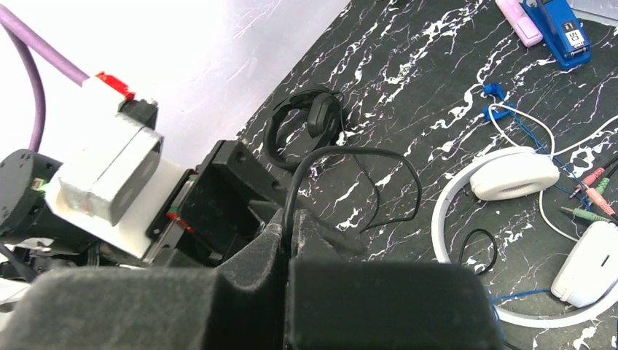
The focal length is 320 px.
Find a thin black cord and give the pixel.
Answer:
(342, 148)

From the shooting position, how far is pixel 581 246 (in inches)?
12.05

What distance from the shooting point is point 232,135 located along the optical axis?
79.2 cm

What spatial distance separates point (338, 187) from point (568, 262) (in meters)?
0.333

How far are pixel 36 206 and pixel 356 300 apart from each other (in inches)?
8.49

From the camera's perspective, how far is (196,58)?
2.136 feet

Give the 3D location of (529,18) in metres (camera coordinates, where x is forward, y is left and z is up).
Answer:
(0.471, -0.332, 0.241)

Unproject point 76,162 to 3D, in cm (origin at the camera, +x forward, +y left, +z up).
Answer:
(13.2, 9.9, 0.6)

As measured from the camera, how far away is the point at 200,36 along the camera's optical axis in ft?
2.067

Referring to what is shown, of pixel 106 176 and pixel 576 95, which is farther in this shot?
pixel 576 95

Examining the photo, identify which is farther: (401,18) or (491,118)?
(401,18)

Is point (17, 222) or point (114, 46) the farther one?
point (114, 46)

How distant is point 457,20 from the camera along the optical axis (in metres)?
0.554

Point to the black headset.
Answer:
[306,120]

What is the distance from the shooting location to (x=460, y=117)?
48.8cm

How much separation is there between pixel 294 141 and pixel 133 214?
0.510 meters

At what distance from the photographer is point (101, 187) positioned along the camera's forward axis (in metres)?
0.134

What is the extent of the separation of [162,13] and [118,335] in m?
0.676

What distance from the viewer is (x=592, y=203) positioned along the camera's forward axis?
14.43 inches
